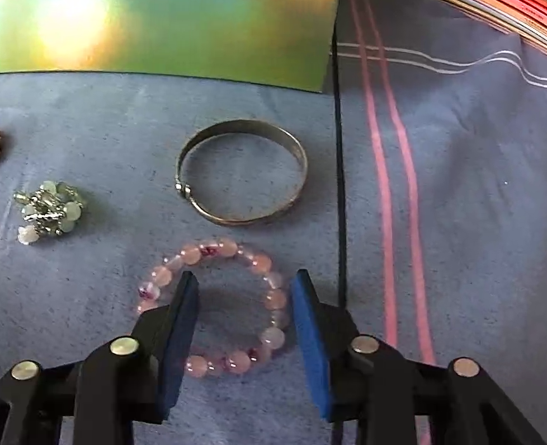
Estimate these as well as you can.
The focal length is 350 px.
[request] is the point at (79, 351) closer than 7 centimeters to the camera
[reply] No
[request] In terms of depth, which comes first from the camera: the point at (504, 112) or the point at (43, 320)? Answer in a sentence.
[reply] Comparing the point at (504, 112) with the point at (43, 320), the nearer to the camera is the point at (43, 320).
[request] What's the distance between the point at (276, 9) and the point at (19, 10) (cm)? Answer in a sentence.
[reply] Going straight from the point at (276, 9) to the point at (19, 10) covers 16.8 centimeters.
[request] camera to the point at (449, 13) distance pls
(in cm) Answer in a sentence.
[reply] The estimated depth of the point at (449, 13) from the camera is 25.7 centimeters.
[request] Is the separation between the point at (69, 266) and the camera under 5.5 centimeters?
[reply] No
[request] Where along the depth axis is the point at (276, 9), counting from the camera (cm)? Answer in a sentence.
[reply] The camera sees the point at (276, 9) at a depth of 14.6 centimeters.
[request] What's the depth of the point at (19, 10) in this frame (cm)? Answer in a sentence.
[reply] By my estimate, the point at (19, 10) is 14.5 centimeters from the camera.
